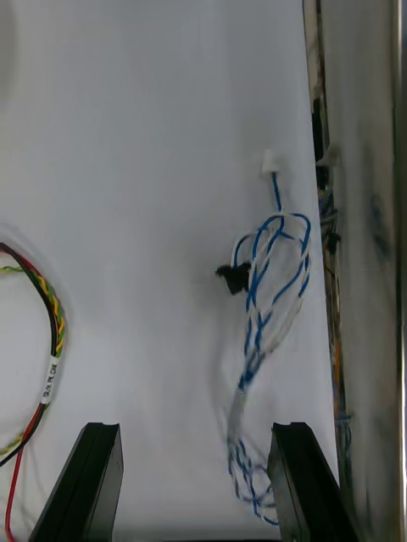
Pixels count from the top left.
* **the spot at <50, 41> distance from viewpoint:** 10.9 centimetres.
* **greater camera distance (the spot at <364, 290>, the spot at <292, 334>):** The spot at <292, 334>.
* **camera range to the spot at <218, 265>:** 12.5 centimetres.
